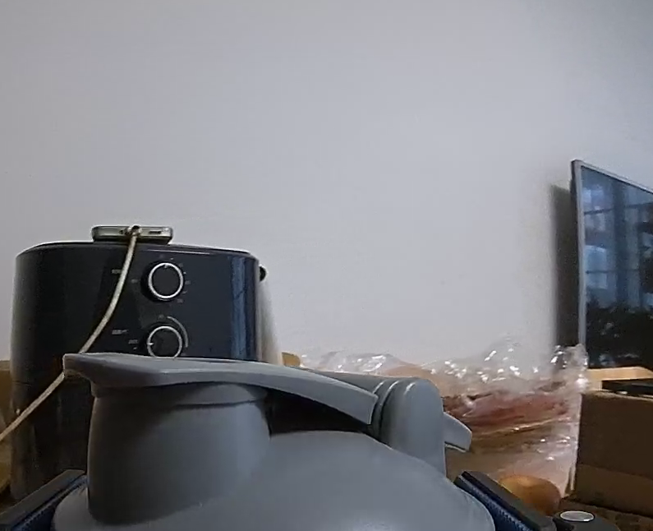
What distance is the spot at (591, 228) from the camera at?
152 centimeters
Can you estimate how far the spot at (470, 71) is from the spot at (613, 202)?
55 centimeters
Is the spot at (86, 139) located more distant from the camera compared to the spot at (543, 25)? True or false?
False
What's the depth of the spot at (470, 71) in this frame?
144 centimeters
